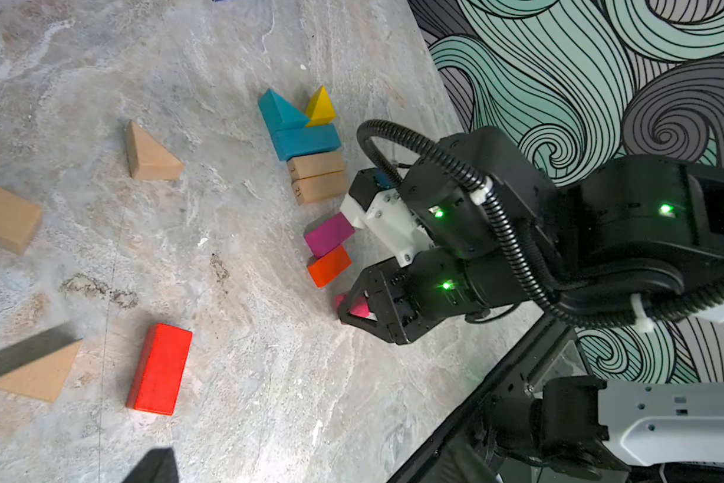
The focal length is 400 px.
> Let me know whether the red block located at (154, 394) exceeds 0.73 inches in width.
Yes
